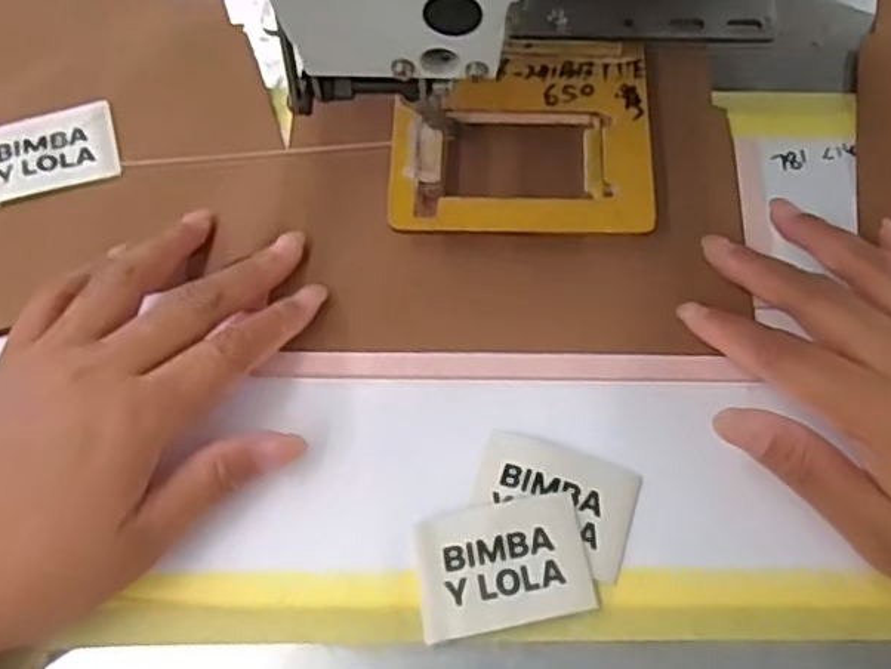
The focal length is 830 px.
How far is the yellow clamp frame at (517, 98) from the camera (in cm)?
34.3
